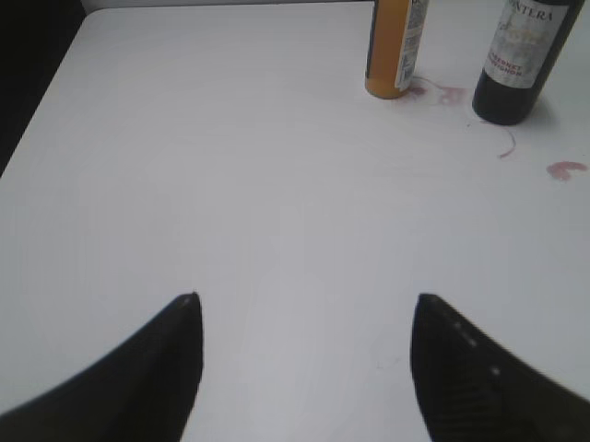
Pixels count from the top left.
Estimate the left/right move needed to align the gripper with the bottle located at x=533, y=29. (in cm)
Right by 19.4 centimeters.
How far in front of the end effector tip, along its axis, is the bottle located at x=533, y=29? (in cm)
Roughly 31.3 centimeters.
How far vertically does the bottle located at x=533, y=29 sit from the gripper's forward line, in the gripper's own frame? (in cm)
Up by 7.8 centimeters.
